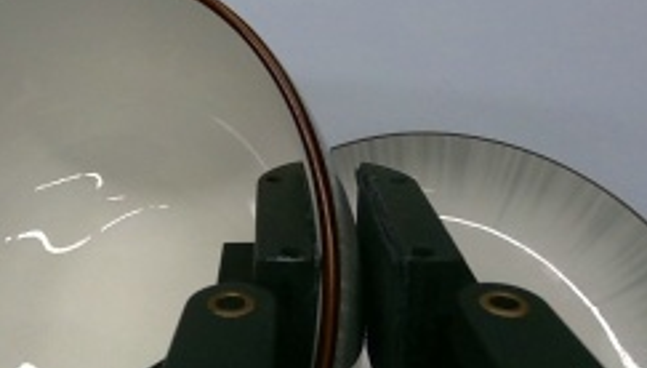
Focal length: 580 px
Say the depth of the white bowl @ (38, 244). In cm, please. Round it. Leave out the unit.

16

Compared with the surface at (73, 302), is the surface at (390, 252) closer to the camera?

yes

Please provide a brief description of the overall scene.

Two dark gripper fingers extend from the bottom of the view, one on either side of the rim of a glossy, pale dish with a brown edge. Another pale, round dish with a thin dark rim and grey streaks is partly visible on the right. The background is a plain bluish-grey surface.

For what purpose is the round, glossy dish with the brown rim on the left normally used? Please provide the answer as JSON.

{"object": "round glossy dish with a brown rim", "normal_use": "holding or serving food"}

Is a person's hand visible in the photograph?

No, none is visible.

Distance of the point @ (520, 4) from the lens in cm? Round it. Leave out the unit.

31

If you measured from the camera, how much farther would the surface at (384, 60) be than the plate @ (573, 244) in cm? Round it. Leave out the unit.

7

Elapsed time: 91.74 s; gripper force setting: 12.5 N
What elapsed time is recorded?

91.74 s

